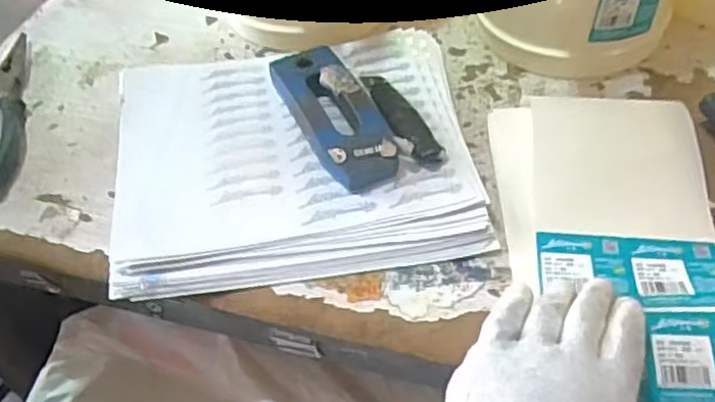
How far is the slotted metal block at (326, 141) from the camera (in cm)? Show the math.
Edge pixels: (299, 53), (378, 184)
Real span ≈ 11.0 cm
Span in pixels = √((378 - 299)² + (184 - 53)²) = 153 px
Focal length ≈ 670 px
Distance from the camera = focal length × real span / span in pixels = 670 × 11.0 / 153 = 48.2 cm
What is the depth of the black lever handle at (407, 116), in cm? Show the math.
Edge pixels: (369, 76), (437, 166)
Real span ≈ 8.2 cm
Span in pixels = √((437 - 369)² + (166 - 76)²) = 113 px
Distance from the camera = focal length × real span / span in pixels = 670 × 8.2 / 113 = 48.6 cm
